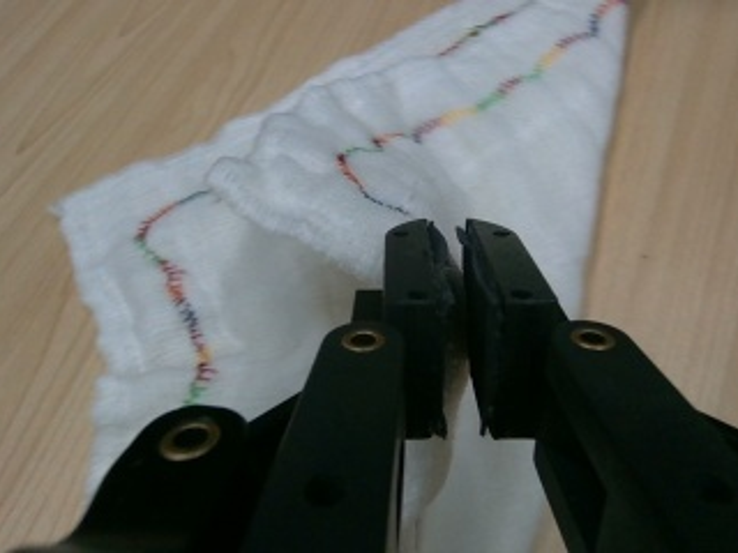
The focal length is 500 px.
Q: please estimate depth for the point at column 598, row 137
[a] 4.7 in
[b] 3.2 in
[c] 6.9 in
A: c
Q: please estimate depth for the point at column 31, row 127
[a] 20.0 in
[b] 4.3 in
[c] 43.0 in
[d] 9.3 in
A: d
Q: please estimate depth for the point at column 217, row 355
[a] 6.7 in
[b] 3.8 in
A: a
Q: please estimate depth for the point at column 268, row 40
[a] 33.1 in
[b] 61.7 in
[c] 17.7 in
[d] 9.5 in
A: d
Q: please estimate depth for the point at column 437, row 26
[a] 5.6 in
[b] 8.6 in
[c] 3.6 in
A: b
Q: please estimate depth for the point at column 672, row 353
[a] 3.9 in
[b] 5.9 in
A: b
